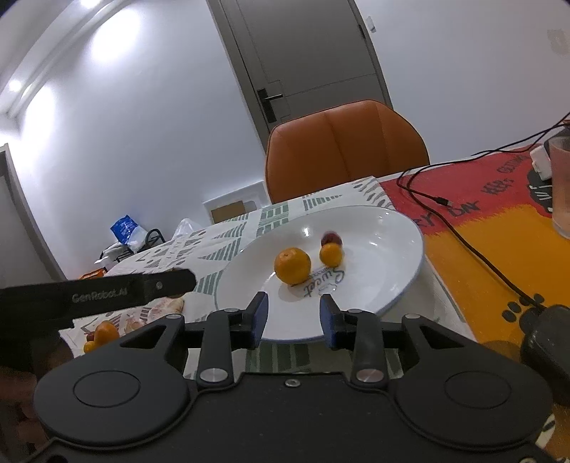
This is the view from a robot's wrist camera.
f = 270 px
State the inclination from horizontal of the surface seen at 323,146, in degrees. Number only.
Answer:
70
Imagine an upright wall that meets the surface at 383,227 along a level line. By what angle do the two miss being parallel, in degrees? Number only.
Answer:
50
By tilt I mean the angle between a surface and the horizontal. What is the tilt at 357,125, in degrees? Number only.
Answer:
65
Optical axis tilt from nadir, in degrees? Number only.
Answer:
66
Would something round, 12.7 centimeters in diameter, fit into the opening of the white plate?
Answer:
yep
